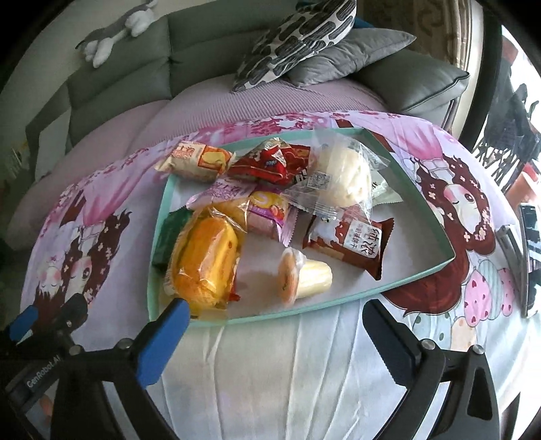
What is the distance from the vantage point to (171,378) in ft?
0.470

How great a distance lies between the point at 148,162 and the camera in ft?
1.088

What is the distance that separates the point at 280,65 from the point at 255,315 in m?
0.559

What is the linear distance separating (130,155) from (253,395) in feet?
1.762

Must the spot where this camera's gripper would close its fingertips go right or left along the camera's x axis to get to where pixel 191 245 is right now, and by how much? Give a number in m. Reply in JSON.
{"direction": "left", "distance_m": 0.063}

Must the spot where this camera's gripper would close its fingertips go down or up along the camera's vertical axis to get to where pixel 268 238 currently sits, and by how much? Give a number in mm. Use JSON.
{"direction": "up", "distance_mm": 37}

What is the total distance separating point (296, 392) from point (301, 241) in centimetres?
14.2

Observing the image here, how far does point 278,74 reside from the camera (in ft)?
1.392

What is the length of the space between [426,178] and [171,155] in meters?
0.358

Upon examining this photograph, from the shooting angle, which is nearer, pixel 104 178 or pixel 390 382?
pixel 390 382

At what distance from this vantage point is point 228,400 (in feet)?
0.434

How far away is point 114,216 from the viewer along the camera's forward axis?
0.268m

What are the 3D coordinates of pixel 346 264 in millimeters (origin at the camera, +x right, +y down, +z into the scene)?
(69, 24, 189)

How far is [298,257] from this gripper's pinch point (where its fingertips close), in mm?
35

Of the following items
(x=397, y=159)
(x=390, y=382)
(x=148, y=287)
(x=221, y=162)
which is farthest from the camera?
(x=397, y=159)

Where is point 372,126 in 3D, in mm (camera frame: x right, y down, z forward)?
(187, -215, 323)

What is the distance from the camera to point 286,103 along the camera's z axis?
0.398m

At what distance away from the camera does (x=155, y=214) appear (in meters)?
0.257

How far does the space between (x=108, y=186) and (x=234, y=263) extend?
0.362 metres

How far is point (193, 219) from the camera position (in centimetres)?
17.2

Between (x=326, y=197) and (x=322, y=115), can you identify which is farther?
(x=322, y=115)

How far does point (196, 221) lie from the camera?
169 millimetres

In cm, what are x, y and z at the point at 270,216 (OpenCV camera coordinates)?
(-0.3, -2.0, 18.2)

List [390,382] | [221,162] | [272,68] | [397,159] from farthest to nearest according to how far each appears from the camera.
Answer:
[272,68]
[397,159]
[221,162]
[390,382]

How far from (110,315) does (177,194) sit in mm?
184

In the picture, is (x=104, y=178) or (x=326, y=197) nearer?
(x=326, y=197)

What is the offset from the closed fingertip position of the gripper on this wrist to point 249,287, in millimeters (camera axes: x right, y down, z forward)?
(-24, 8, 58)
